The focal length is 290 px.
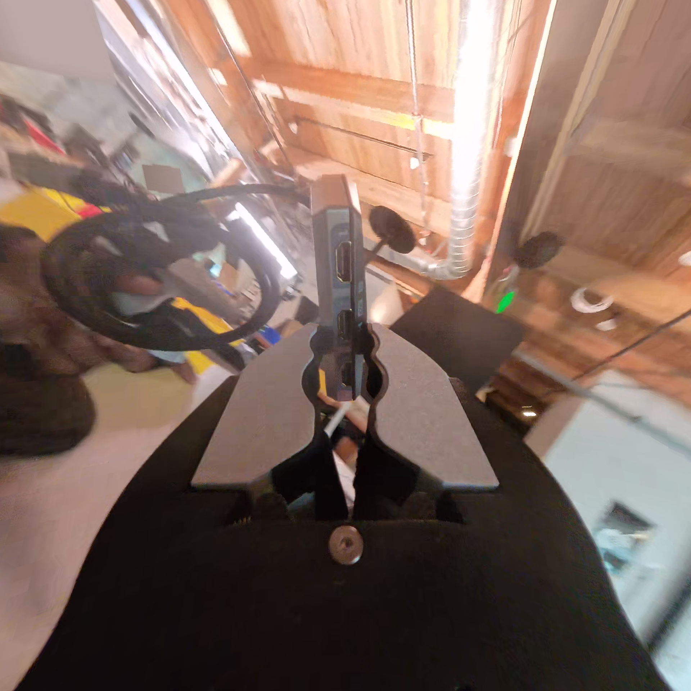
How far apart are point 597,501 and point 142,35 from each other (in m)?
9.294

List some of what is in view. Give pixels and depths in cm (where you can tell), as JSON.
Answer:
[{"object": "round-topped stand", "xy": [392, 230], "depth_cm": 197.9}, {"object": "pale table", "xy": [81, 497], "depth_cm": 19.4}, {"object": "black braided cable", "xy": [239, 192]}, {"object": "black panel", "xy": [456, 336], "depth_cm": 76.8}, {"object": "HDMI switch", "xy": [336, 239], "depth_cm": 10.2}, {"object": "yellow bin", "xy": [34, 217], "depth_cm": 39.9}]

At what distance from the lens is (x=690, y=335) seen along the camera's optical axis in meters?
2.904

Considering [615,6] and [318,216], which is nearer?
[318,216]

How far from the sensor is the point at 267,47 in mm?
3613

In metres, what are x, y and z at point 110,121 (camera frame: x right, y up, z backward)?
(-3.729, 3.552, -4.597)

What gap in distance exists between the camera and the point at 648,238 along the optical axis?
247.2 centimetres

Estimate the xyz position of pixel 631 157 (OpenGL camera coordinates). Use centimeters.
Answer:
(185.8, 122.4, -188.4)

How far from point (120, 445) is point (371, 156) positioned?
4.595 meters

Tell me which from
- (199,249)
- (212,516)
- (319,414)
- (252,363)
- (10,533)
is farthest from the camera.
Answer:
(199,249)

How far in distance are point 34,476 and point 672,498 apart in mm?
5632

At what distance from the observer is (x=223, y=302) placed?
0.587 ft

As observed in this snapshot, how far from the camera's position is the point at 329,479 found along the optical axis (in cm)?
38.6

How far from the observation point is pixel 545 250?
266.1 centimetres

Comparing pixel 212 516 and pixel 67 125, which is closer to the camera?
pixel 212 516

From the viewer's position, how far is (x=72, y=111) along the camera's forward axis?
13.901 feet

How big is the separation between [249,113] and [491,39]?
4538 mm

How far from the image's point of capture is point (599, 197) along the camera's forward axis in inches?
97.16
